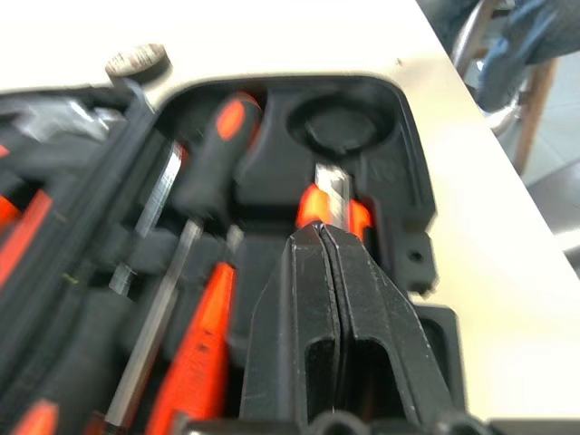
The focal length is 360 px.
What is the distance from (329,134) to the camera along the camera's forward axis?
0.175m

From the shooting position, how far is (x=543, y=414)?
105 millimetres

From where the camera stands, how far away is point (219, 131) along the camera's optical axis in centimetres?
17.3

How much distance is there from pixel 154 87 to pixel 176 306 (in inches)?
7.02

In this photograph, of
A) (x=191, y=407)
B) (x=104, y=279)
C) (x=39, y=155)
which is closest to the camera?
(x=191, y=407)

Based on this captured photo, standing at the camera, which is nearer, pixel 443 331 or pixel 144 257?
pixel 443 331

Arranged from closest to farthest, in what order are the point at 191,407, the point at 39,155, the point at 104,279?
the point at 191,407
the point at 104,279
the point at 39,155

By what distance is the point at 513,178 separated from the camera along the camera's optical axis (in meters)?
0.168

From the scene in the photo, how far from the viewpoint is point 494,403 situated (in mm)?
109

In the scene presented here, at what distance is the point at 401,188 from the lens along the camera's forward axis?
14.0 centimetres

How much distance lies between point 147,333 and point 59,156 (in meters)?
0.113

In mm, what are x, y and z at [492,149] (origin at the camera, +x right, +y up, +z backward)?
(104, 36, -182)

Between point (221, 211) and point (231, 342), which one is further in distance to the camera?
point (221, 211)

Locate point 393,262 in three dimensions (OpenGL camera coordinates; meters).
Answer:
(0.034, -0.014, -0.117)

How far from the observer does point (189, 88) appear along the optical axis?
19.3cm

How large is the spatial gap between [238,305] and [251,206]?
4.6 centimetres

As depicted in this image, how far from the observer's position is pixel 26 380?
0.110m

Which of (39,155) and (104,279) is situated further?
(39,155)

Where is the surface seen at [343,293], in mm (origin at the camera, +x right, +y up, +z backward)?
(9, -13, -64)

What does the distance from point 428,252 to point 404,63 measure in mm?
171

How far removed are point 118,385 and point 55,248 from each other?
60 mm

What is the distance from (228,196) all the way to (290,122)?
0.053m

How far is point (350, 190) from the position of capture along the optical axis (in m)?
0.147
